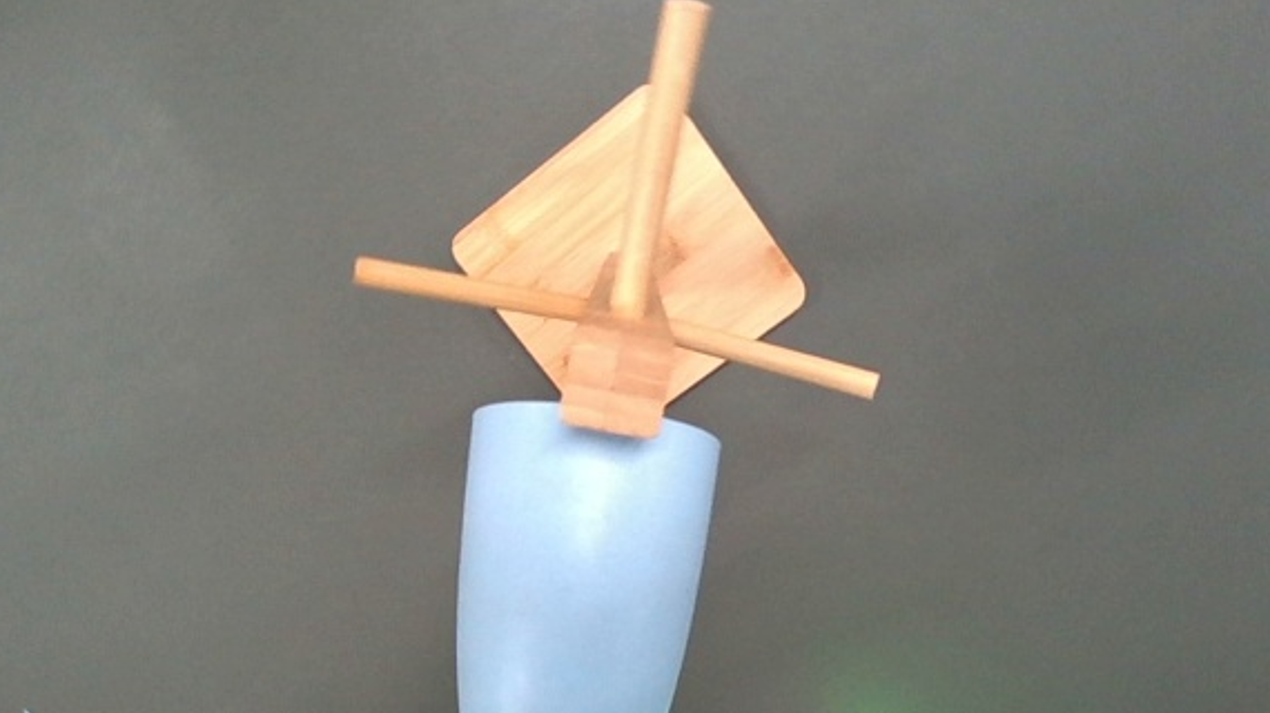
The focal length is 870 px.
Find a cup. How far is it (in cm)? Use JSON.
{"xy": [587, 522], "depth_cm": 22.5}
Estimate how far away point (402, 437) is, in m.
0.566
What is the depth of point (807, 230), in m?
0.534
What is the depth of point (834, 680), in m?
0.617
